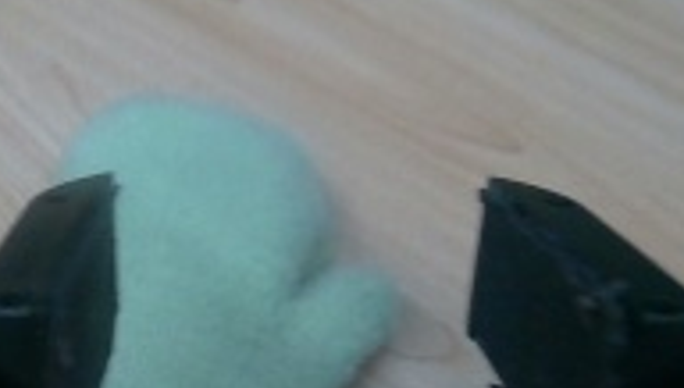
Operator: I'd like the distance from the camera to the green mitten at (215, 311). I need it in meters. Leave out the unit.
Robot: 0.160
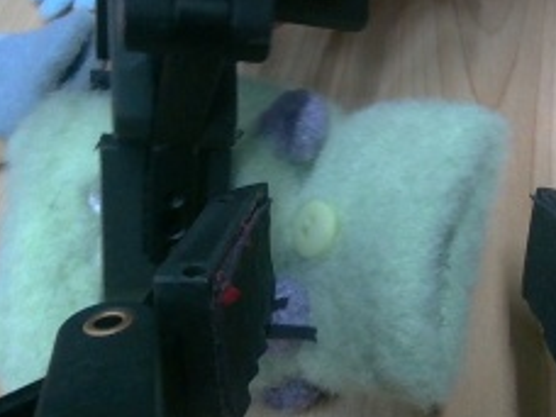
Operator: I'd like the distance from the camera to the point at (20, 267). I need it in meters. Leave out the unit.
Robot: 0.100
